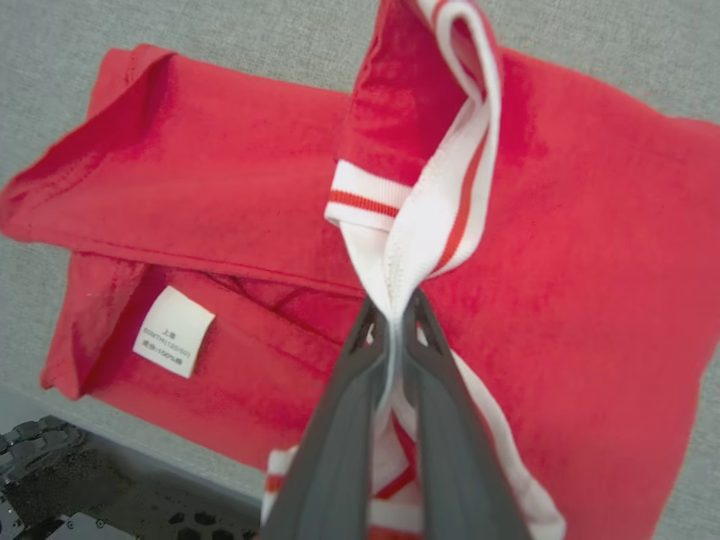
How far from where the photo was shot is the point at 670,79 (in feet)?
0.509

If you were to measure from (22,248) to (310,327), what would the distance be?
14.9 cm

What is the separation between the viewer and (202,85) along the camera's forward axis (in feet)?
0.499

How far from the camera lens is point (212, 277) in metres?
0.146

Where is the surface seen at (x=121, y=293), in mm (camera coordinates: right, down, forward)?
(-87, 9, 138)

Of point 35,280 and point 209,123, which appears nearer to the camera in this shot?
point 209,123

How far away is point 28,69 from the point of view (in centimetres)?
17.7

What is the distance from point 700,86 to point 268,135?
0.639ft

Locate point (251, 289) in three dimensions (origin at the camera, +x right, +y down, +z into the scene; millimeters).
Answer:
(-43, 8, 150)

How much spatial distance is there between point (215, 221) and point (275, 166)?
3.2 cm

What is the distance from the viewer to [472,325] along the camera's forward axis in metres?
0.142

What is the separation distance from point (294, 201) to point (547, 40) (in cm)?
13.6

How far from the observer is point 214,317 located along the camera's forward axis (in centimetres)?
14.5

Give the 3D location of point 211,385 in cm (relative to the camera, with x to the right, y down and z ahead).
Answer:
(-6.0, 4.7, 15.2)

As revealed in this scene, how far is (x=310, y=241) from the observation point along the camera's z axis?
5.43 inches

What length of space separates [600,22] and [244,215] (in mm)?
180

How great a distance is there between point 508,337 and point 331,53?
0.144m

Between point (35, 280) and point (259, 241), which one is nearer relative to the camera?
point (259, 241)

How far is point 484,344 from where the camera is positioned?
0.465 feet

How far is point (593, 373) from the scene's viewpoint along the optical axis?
137 millimetres

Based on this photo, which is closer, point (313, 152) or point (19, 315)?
point (313, 152)
